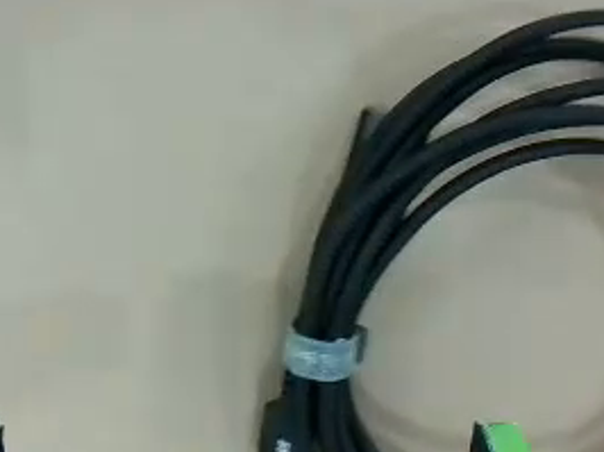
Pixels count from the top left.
| measured depth of the spot at 393,160 | 7.6 inches |
| the spot at 471,110 depth | 8.2 inches |
| farther target (the spot at 580,389, the spot at 600,151) | the spot at 580,389 |
| Euclidean distance the spot at 600,151 to the spot at 393,160 | 2.1 inches |
| the spot at 366,35 range from camera | 7.9 inches |
| depth to the spot at 32,414 | 8.4 inches |
| viewer distance to the spot at 237,164 | 8.1 inches |
| distance between the spot at 32,414 and the spot at 237,164 | 3.5 inches |
